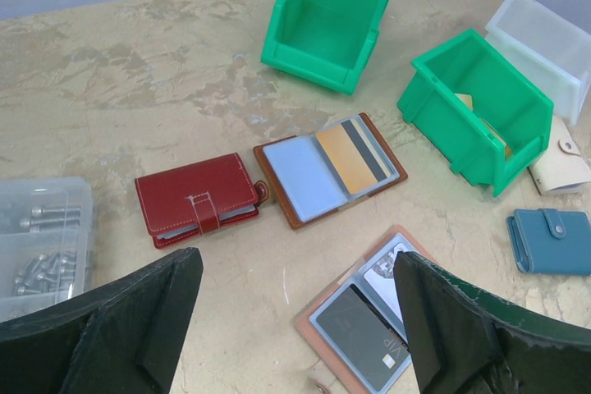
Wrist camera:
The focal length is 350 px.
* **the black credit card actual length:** 8.7 cm
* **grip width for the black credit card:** 5.2 cm
